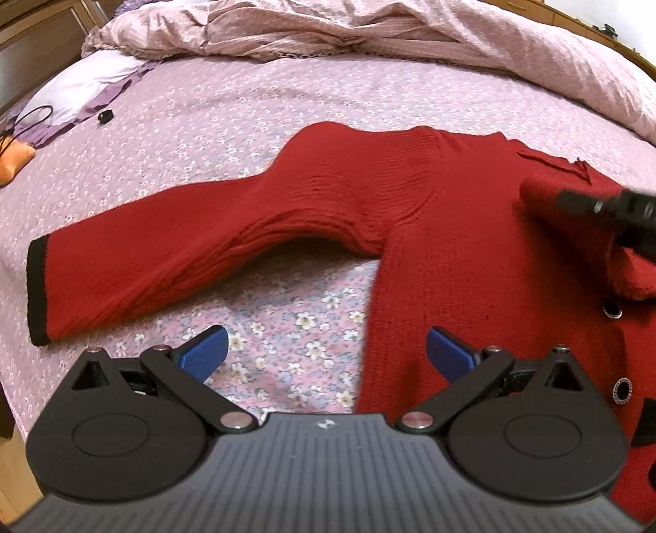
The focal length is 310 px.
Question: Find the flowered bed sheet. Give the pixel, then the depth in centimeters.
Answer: (286, 323), 18 cm

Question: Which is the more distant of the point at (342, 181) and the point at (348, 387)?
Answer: the point at (342, 181)

